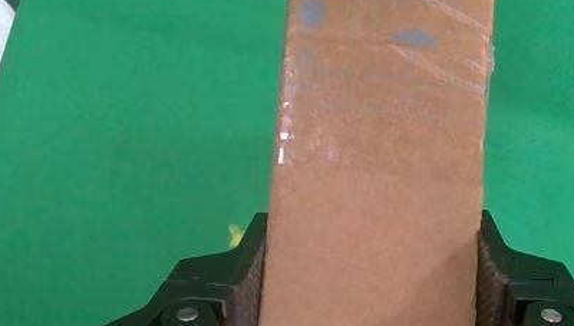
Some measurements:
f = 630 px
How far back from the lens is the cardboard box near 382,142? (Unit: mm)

about 149 mm

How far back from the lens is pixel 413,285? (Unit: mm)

about 141 mm

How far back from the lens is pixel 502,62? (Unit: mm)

about 388 mm

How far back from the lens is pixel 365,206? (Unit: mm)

about 146 mm

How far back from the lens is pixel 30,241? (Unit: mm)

about 396 mm

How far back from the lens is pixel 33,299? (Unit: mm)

about 389 mm

